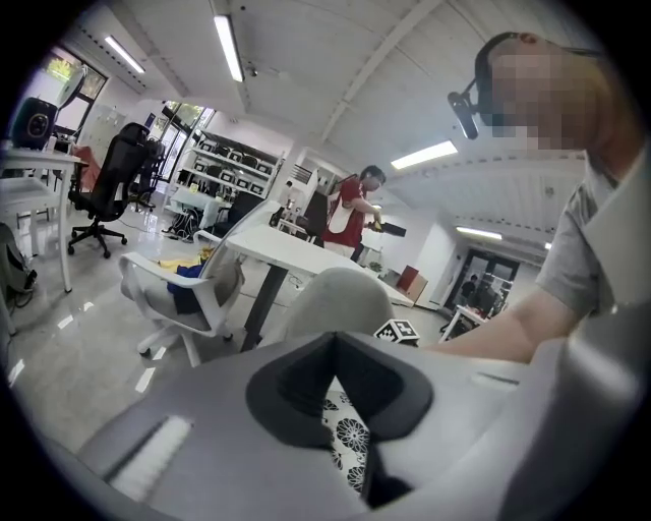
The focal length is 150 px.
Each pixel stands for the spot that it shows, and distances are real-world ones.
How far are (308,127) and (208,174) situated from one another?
2332 millimetres

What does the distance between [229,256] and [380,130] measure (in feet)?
9.721

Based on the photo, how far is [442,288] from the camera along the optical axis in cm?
417.7

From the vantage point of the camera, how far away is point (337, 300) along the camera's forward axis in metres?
0.393

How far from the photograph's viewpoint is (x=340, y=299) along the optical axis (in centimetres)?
39.7

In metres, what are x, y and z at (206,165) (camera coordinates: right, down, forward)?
(-2.445, -1.879, 2.303)

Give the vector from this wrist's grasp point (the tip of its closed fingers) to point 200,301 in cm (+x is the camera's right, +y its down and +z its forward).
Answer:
(-42.3, 8.5, 29.2)

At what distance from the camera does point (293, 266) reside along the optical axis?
0.386 meters

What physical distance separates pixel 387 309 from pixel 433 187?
3.674 metres

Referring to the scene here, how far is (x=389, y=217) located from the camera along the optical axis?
4.796m

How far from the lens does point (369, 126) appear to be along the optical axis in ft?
6.890

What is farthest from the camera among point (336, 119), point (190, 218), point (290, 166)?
point (290, 166)

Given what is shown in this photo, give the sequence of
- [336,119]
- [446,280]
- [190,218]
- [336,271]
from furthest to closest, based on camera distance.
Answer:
[446,280], [336,119], [190,218], [336,271]

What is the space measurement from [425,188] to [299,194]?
4685 mm

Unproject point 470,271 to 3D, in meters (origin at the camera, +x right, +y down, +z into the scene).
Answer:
(4.653, 0.402, 3.995)

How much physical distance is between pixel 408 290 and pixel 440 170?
2.608 m

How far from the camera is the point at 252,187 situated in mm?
2680

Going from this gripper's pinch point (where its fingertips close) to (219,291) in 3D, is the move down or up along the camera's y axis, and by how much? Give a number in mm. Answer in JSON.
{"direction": "down", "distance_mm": 84}

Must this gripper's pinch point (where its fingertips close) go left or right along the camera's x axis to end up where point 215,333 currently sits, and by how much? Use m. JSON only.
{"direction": "left", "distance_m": 0.434}

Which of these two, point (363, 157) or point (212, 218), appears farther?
point (363, 157)

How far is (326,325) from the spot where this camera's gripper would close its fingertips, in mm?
286

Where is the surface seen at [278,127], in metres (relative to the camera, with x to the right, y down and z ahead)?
(-1.143, -2.953, 2.727)

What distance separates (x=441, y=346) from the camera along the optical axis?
24.5 centimetres

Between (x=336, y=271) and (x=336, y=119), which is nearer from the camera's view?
(x=336, y=271)

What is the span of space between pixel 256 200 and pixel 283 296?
1.521 metres

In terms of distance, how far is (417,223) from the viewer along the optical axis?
152.60 inches
